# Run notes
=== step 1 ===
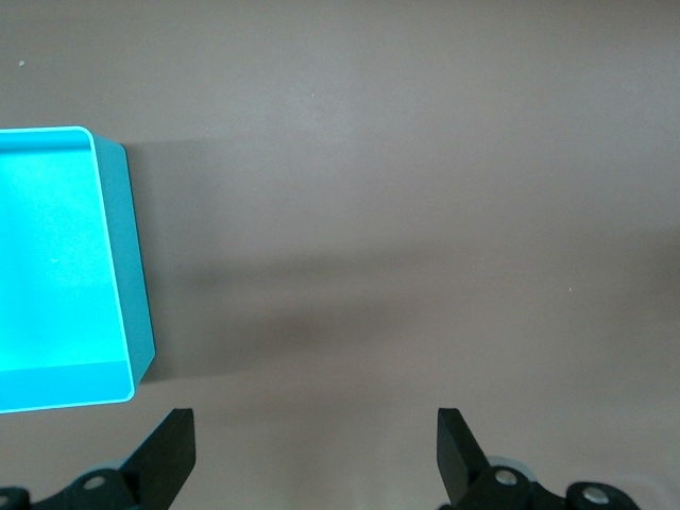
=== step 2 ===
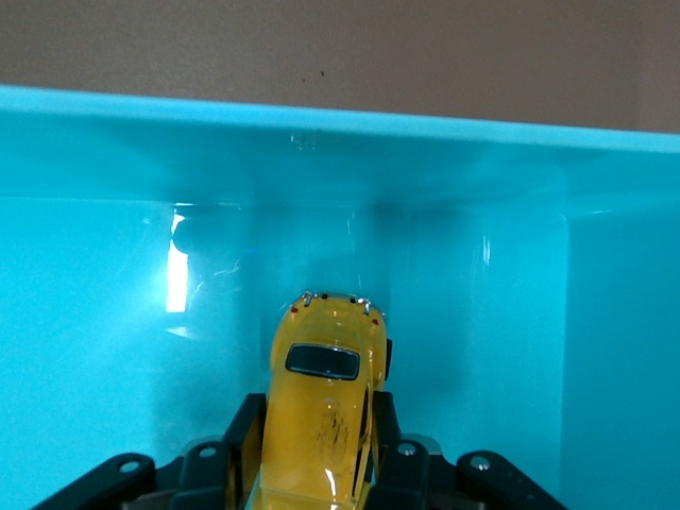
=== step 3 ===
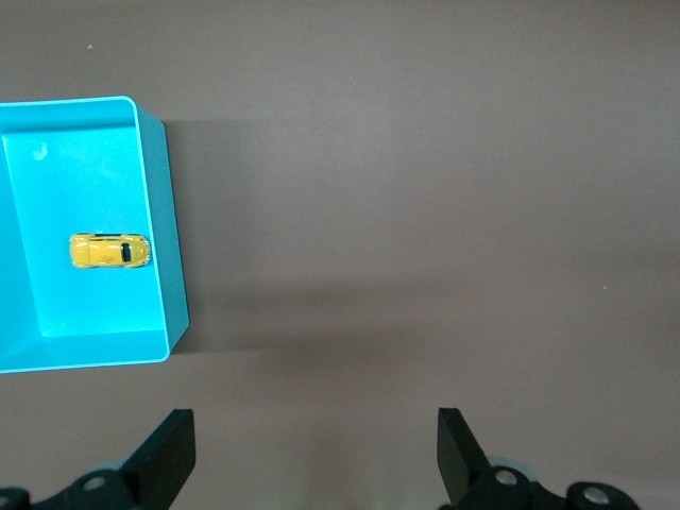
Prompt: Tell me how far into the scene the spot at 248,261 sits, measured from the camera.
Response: 60.2cm

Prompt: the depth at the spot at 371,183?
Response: 58.4cm

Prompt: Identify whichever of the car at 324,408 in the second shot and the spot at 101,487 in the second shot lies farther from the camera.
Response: the car at 324,408 in the second shot

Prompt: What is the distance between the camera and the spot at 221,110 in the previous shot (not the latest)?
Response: 8.5cm

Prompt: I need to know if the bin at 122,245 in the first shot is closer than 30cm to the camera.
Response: no

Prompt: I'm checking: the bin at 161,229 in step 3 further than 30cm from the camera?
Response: yes

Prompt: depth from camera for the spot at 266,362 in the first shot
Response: 61.2cm

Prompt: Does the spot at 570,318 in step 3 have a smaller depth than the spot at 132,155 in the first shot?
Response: no

